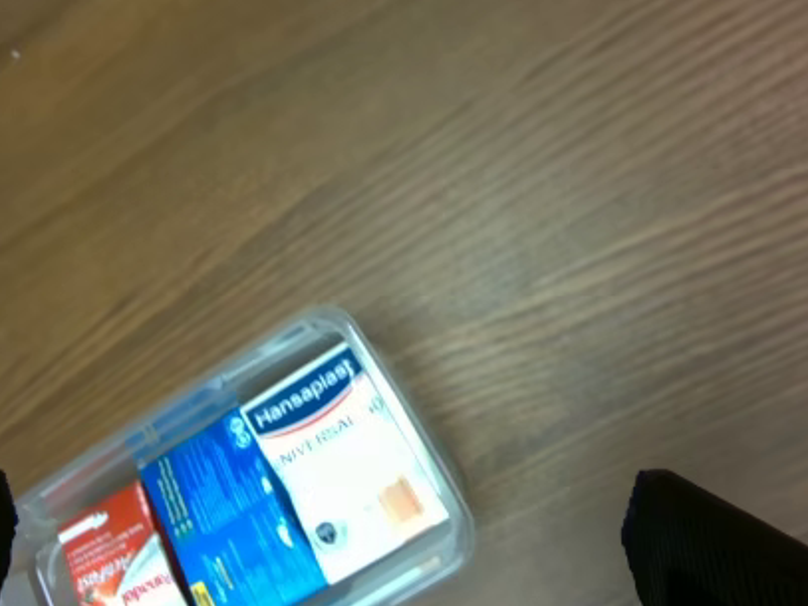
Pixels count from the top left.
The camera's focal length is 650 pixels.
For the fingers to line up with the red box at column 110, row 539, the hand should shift 12.6 centimeters to the left.
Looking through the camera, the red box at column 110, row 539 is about 39.9 centimeters away.
